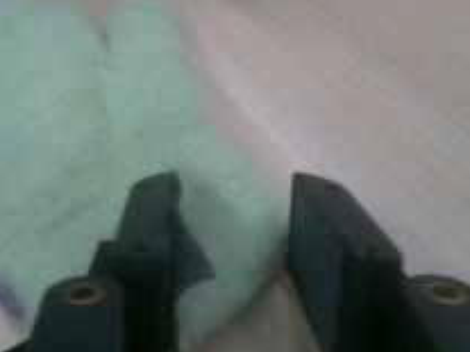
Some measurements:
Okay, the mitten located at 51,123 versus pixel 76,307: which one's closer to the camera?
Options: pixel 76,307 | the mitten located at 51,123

pixel 76,307

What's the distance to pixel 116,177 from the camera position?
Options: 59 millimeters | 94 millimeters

94 millimeters

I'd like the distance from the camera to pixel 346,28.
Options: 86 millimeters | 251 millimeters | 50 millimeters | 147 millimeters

147 millimeters

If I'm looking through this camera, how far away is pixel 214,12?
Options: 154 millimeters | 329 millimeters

154 millimeters

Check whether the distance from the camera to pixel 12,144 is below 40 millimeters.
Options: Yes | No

No

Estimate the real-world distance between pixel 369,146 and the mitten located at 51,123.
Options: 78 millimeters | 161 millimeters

78 millimeters

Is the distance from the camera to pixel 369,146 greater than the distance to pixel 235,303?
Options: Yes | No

Yes

